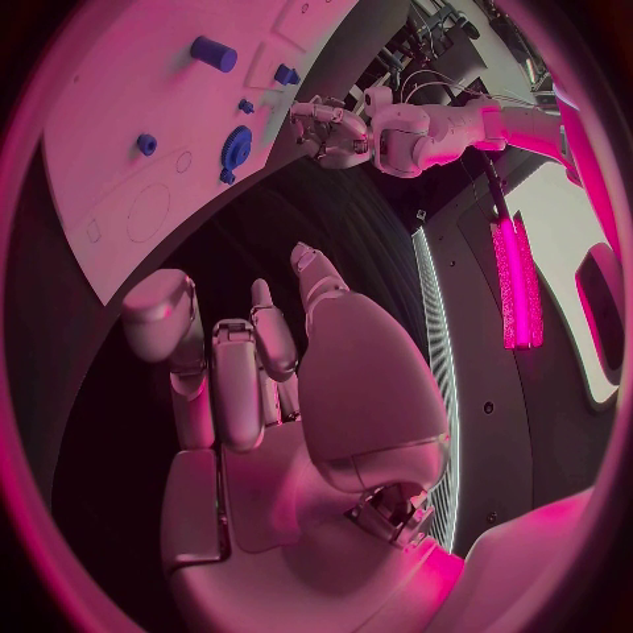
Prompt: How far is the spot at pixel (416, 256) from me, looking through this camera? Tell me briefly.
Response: Estimated at 2.45 m.

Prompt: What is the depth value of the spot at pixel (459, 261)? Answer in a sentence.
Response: Its depth is about 1.75 m.

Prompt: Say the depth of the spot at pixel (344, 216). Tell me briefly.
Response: Maybe 1.19 m.

